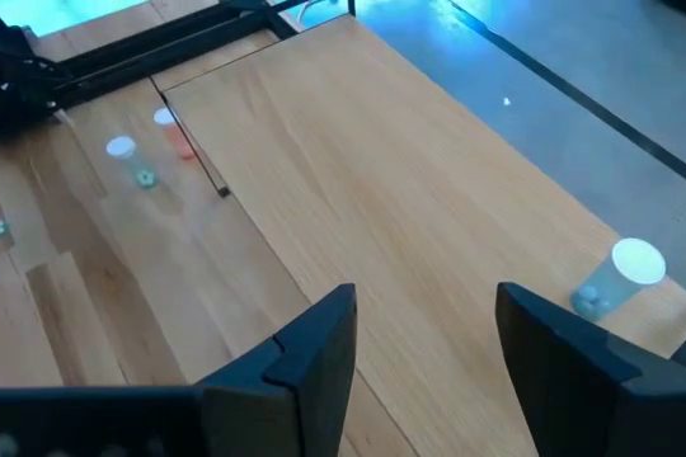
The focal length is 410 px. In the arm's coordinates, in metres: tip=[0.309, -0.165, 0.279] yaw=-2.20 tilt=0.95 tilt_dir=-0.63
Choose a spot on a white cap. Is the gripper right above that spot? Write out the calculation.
White cap: at (638, 260)
Spot straight below the gripper: (414, 405)
Gap right in the image ≈ 0.112 m
Gap up in the image ≈ 0.057 m
Image right, in the arm's axes = (cos(yaw), sin(yaw)) = (cos(-2.20), sin(-2.20)) = (-0.589, -0.808)
Image up, in the arm's axes = (-sin(yaw), cos(yaw)) = (0.808, -0.589)
Move = gap right × image right + gap up × image up = 0.112 × (-0.589, -0.808) + 0.057 × (0.808, -0.589) = (-0.020, -0.124) m
New position = tip + move = (0.309, -0.165) + (-0.020, -0.124) = (0.289, -0.289) m
Length of the move = √((-0.020)² + (-0.124)²) = 0.126 m
Lined up (within 0.02 m)? 0.126 ≥ 0.02, so no
